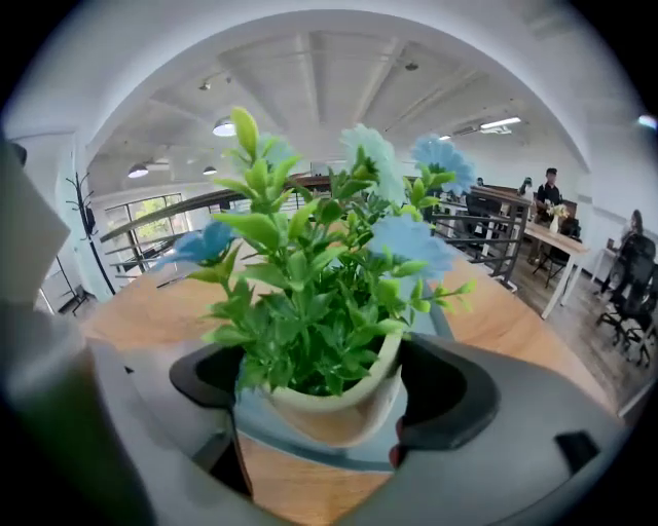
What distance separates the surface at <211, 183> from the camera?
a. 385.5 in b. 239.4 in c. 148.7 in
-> b. 239.4 in
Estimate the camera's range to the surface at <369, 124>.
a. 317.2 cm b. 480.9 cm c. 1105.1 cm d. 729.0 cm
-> b. 480.9 cm
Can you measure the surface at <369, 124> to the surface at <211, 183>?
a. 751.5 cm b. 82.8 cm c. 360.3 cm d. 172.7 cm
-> a. 751.5 cm
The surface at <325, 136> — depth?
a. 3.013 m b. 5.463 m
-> b. 5.463 m
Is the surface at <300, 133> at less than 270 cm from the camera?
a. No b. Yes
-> a. No
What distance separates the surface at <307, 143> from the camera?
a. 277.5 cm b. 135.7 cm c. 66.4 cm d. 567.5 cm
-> d. 567.5 cm
